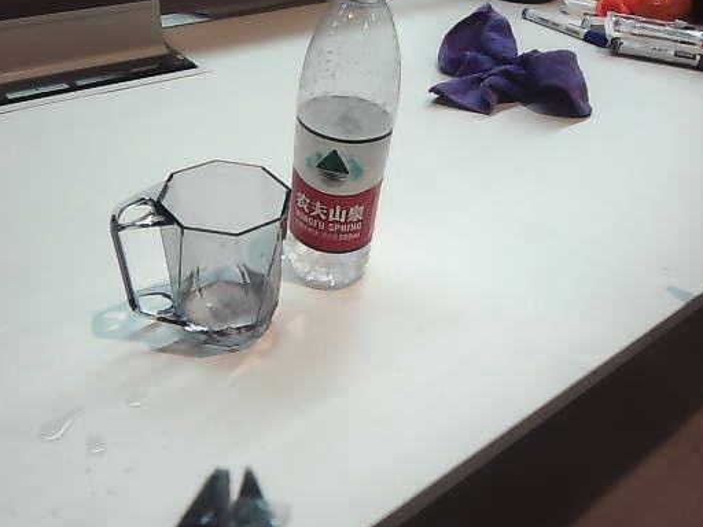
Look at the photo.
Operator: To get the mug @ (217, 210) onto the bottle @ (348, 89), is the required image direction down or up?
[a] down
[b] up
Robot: [b]
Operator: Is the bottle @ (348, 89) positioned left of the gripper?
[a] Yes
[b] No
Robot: [b]
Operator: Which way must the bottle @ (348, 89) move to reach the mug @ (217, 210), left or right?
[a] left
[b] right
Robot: [a]
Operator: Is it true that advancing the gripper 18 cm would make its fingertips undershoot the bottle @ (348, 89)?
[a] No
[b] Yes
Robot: [b]
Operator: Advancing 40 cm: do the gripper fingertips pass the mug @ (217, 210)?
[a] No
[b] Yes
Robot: [b]
